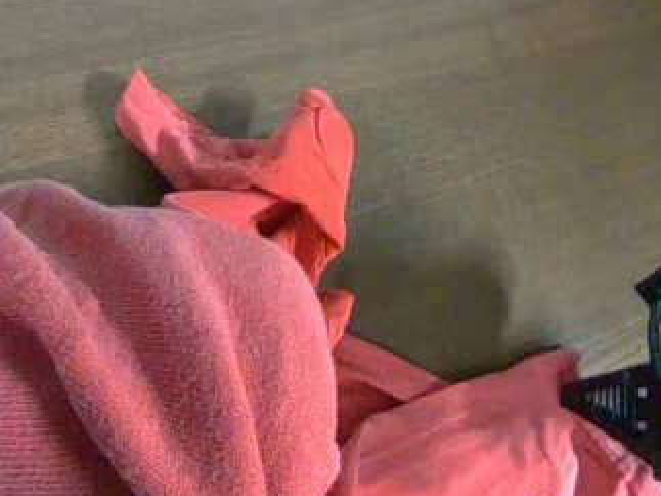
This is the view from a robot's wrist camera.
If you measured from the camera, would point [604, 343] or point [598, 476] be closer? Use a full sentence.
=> Of point [598, 476] and point [604, 343], the one nearer the lens is point [598, 476].
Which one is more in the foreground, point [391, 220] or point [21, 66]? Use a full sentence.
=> Depth-wise, of point [391, 220] and point [21, 66], the nearer is point [21, 66].
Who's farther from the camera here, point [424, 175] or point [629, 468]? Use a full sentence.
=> Between point [424, 175] and point [629, 468], the one lying at greater depth is point [424, 175].
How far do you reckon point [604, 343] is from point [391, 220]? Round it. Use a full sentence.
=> The distance separating point [604, 343] and point [391, 220] is roughly 20 centimeters.
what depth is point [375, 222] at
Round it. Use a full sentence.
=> In camera coordinates, point [375, 222] has a depth of 49 centimeters.
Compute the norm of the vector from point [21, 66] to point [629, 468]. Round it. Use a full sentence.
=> Measured in 3D, the distance from point [21, 66] to point [629, 468] is 48 centimeters.
